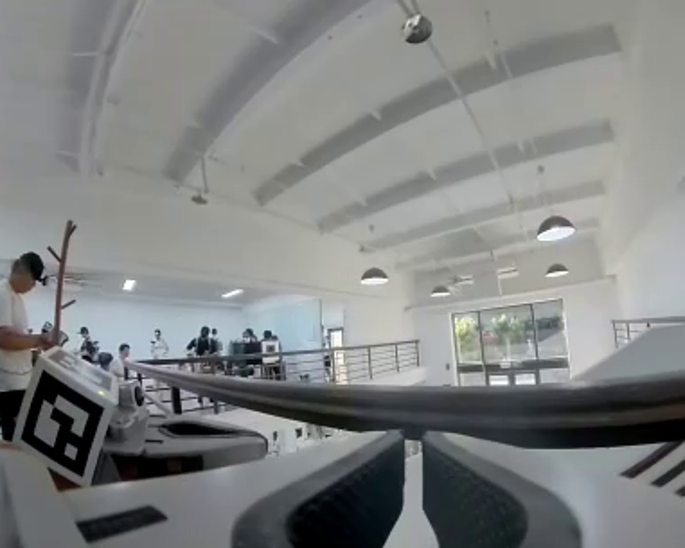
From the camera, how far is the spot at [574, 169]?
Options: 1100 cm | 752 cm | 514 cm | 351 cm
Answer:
351 cm
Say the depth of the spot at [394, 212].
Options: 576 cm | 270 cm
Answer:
576 cm
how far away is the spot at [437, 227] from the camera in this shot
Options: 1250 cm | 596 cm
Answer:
596 cm
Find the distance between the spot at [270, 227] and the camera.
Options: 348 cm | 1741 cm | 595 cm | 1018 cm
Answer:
595 cm
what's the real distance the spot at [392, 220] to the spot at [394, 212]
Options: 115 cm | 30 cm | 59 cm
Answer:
30 cm
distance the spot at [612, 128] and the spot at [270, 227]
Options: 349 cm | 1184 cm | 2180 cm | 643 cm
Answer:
643 cm
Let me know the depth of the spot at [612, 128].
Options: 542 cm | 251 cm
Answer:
251 cm
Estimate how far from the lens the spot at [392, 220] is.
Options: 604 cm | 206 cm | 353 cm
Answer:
604 cm
